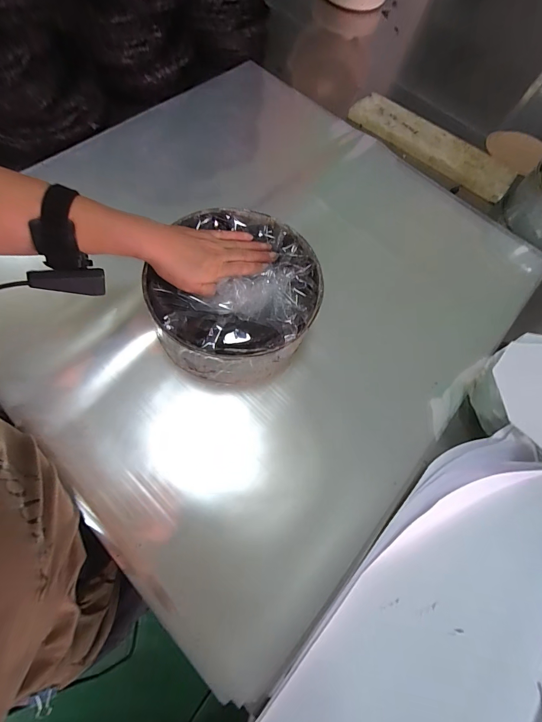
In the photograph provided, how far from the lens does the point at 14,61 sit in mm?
413

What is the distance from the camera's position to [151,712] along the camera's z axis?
0.798 metres

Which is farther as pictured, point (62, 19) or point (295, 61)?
point (295, 61)

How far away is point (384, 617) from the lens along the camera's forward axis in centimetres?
37.4

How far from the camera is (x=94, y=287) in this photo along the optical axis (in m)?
0.348

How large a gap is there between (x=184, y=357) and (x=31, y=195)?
206 mm

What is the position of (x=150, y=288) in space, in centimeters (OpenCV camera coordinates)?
(-13.5, -8.1, 35.9)

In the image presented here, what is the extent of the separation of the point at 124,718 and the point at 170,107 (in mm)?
1313

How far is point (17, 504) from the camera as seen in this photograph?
9.39 inches

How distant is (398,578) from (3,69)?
2.636ft

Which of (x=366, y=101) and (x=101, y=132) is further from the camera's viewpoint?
(x=366, y=101)

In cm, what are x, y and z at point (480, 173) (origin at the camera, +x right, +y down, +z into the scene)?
(39.3, -35.8, 63.9)

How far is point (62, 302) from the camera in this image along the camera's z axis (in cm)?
42.2

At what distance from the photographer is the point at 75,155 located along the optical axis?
539 millimetres

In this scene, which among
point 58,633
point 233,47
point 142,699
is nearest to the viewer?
point 58,633

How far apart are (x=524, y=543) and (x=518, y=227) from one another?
510mm

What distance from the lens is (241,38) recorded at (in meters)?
0.638

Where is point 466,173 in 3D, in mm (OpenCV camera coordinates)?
(365, -356, 636)

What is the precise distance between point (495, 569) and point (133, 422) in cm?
44.9

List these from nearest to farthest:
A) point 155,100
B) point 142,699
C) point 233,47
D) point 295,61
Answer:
point 155,100
point 233,47
point 142,699
point 295,61

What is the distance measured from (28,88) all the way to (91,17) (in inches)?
6.12

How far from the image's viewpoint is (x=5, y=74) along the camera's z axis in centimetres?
41.8

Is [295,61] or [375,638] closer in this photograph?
[375,638]
